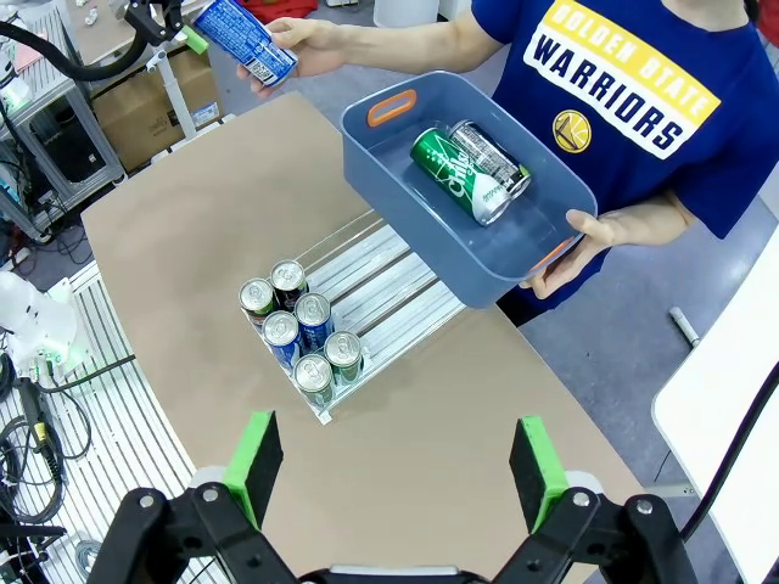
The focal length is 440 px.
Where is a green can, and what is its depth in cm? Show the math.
Pixel: (485, 200)
Opposite edges: (445, 190), (473, 162)
Size in pixels = √((473 − 445)² + (190 − 162)²) = 40 px
True size ≈ 4.7 cm
Distance = focal length × true size ÷ size in pixels = 440 × 4.7 ÷ 40 = 51.7 cm
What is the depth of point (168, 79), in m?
1.534
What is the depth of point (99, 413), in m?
0.775
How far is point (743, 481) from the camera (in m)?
0.678
